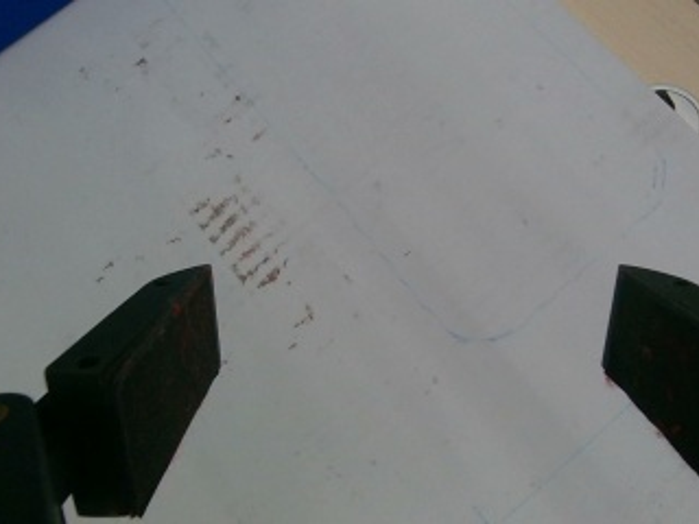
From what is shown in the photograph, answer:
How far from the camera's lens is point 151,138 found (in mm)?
327

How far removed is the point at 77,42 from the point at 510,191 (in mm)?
323

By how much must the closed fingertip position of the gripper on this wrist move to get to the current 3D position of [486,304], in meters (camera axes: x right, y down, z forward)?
(0.071, 0.020, 0.176)

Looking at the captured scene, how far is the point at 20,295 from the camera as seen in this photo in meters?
0.311

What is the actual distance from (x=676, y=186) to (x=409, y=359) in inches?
8.01

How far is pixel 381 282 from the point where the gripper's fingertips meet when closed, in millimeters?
183

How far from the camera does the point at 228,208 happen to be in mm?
312

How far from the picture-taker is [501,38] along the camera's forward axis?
1.064ft

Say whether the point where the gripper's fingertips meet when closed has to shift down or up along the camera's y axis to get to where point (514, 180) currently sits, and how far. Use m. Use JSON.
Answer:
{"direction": "up", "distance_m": 0.059}

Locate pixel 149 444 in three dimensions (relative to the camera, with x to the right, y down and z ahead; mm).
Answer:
(-30, 27, 72)

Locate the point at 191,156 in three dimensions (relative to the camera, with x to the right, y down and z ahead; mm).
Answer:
(-106, -71, 322)

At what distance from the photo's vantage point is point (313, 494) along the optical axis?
273 mm

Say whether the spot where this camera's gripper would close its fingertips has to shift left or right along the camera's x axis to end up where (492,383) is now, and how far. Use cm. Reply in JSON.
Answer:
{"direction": "right", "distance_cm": 7.2}

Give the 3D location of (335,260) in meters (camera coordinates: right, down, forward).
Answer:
(-0.009, -0.001, 0.300)

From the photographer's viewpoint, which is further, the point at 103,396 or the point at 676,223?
the point at 676,223

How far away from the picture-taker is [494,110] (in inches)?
12.34

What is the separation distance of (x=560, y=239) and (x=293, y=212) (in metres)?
0.169

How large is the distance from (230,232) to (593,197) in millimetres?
233

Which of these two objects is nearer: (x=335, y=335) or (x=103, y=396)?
(x=103, y=396)

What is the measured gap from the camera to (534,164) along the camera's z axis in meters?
0.304

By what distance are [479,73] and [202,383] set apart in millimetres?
298

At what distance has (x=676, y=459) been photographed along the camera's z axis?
0.864 ft

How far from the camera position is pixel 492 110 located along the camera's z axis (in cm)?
31.3

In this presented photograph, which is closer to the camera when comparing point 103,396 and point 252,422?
point 103,396

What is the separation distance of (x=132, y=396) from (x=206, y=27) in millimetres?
339
